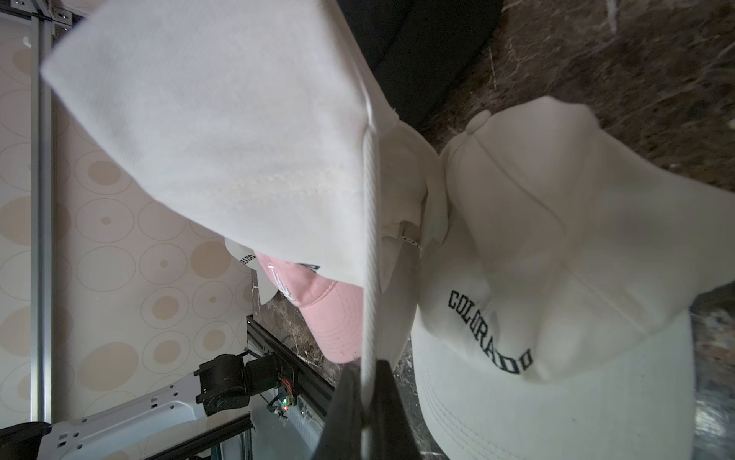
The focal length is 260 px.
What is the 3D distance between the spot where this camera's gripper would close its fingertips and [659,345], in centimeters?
13.7

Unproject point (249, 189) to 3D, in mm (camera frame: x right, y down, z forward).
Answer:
(-39, -12, 86)

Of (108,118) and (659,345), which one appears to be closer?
(108,118)

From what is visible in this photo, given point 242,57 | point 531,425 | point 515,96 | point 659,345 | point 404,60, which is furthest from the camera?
point 404,60

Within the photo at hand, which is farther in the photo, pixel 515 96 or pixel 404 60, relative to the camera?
pixel 404 60

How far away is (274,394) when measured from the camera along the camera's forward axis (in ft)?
1.909

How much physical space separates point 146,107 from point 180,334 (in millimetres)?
851

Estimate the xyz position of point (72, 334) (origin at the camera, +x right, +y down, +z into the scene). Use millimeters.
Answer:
(-680, 228, 592)

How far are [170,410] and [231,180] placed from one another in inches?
21.39

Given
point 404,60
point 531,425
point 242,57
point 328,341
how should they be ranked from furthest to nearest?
point 328,341
point 404,60
point 531,425
point 242,57

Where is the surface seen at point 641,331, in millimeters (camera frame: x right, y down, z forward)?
(128, 44, 119)

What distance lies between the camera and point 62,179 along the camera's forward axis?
0.599 metres

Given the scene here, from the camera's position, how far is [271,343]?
0.620 meters

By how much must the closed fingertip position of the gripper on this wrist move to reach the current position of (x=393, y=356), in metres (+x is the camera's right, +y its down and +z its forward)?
(0.012, 0.004, 0.022)

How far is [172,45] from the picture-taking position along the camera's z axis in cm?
6.2

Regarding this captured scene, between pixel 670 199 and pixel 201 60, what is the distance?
0.648ft

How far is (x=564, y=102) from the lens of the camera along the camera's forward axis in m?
0.158

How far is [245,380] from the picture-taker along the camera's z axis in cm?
51.3

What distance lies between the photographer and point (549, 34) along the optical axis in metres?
0.164

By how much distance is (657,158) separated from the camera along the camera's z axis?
12.9 centimetres

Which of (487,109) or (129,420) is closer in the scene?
(487,109)

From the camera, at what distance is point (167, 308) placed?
2.306 ft

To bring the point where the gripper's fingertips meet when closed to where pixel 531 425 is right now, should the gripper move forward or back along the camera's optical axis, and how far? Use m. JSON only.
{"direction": "forward", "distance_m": 0.062}

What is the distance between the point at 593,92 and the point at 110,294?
0.936 meters

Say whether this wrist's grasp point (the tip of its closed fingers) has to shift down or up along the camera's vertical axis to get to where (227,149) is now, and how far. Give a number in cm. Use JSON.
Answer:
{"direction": "up", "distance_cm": 7.3}
